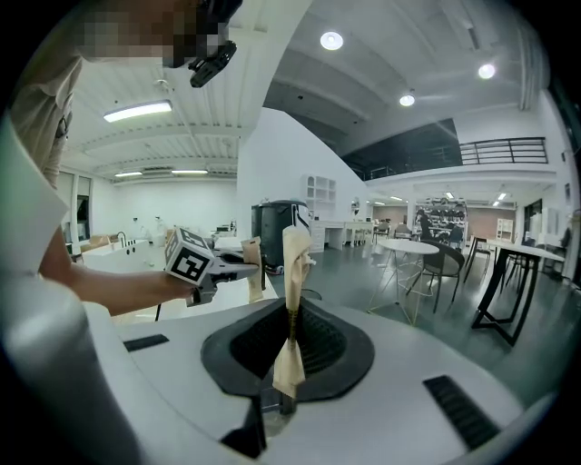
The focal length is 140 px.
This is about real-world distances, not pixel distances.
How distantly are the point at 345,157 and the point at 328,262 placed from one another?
7854 millimetres

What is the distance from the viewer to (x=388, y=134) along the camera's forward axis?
4857mm

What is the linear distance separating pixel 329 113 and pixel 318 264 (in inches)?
276.96

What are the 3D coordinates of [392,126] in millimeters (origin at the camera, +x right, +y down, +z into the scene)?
(4553, -4757, 4514)

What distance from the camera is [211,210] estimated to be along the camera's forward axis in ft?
16.199

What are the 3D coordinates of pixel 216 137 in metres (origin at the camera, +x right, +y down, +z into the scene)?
(-1.759, -2.147, 2.556)

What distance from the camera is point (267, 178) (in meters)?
2.848

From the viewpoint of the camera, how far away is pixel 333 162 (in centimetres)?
380.4

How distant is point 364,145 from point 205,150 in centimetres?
732.4

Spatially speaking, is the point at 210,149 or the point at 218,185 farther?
the point at 218,185

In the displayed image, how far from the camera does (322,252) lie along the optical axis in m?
3.347

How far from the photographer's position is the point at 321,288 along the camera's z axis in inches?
63.38

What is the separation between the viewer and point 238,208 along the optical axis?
7.186ft

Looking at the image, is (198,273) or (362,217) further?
(362,217)

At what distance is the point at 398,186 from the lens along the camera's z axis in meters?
4.911

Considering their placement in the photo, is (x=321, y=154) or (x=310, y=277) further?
(x=321, y=154)

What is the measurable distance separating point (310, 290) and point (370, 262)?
173.0 centimetres
